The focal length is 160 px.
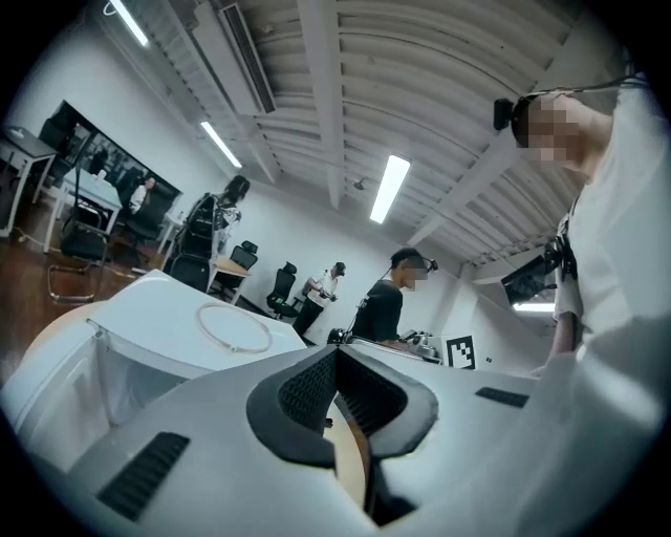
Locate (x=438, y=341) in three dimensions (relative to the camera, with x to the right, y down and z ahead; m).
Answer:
(0.146, 0.104, 0.192)

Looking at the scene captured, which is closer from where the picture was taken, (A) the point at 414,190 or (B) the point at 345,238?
(A) the point at 414,190

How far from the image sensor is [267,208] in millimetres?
3362

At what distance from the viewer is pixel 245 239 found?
10.703 ft

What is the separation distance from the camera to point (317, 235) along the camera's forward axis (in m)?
3.19

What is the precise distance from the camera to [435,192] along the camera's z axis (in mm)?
1872

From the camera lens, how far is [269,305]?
99.23 inches

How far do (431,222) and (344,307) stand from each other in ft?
6.79

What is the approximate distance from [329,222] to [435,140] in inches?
92.12

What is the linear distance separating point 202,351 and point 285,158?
3.70 meters

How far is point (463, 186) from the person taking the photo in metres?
1.35

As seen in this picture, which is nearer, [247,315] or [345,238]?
[247,315]

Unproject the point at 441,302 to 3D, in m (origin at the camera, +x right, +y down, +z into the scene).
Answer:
(2.164, 0.698, 2.865)

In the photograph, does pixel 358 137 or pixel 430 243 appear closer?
pixel 358 137

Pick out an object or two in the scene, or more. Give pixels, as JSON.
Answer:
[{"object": "ring", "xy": [199, 324]}]

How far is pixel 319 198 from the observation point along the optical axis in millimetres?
3294

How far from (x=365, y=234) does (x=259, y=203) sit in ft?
8.40

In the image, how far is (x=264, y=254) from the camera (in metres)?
3.19
